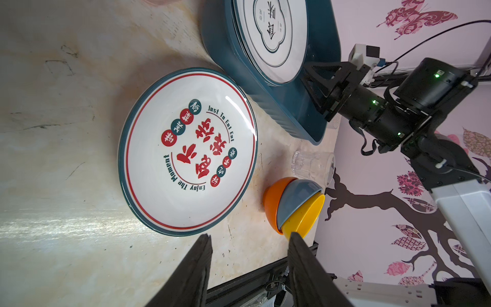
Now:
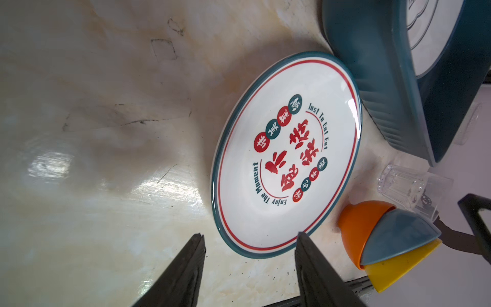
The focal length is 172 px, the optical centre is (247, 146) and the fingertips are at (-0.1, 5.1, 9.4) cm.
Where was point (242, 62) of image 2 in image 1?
[139, 76]
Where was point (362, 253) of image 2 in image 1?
[276, 218]
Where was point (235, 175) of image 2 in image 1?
[146, 167]
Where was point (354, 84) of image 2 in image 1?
[240, 90]
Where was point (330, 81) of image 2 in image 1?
[220, 89]
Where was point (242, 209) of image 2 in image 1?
[160, 197]
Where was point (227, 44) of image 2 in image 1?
[122, 63]
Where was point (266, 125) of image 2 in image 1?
[170, 124]
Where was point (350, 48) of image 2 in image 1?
[227, 65]
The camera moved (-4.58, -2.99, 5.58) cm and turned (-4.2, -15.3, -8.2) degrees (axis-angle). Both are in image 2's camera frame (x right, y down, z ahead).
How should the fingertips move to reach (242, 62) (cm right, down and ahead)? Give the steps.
Match in image 1: (139, 76)
Lens distortion: small
Without the rotation = (139, 76) rotated by (4.2, 15.3, 8.2) degrees = (203, 59)
Disparity in x = 203 − 242 = -39 px
Pixels from centre = 203 − 247 = -44 px
Depth = (focal length × move right − pixels from centre × move ahead) / disparity = (172 × (-4.58) − (-44) × 5.58) / (-39) = (-787.76 − (-245.52)) / (-39) = -542.24 / (-39) = 13.9 cm
Right of the camera ≈ -0.4 cm
Down from the camera ≈ -6.4 cm
From the fingertips = (right, down, depth) − fingertips = (-0.4, -6.4, 13.9) − (-0.1, 5.1, 9.4) = (-0.3, -11.5, 4.5) cm
Between the fingers? no
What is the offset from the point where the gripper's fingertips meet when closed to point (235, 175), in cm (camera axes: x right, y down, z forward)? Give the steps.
Match in image 1: (146, 167)
Lens distortion: small
Without the rotation = (146, 167) rotated by (4.2, 15.3, 8.2) degrees = (200, 143)
Disparity in x = 200 − 235 = -35 px
Pixels from centre = 200 − 247 = -47 px
Depth = (focal length × move right − pixels from centre × move ahead) / disparity = (172 × (-4.58) − (-47) × 5.58) / (-35) = (-787.76 − (-262.26)) / (-35) = -525.5 / (-35) = 15.0 cm
Right of the camera ≈ -1.1 cm
Down from the camera ≈ 2.3 cm
From the fingertips = (right, down, depth) − fingertips = (-1.1, 2.3, 15.0) − (-0.1, 5.1, 9.4) = (-1.0, -2.8, 5.6) cm
Between the fingers? no
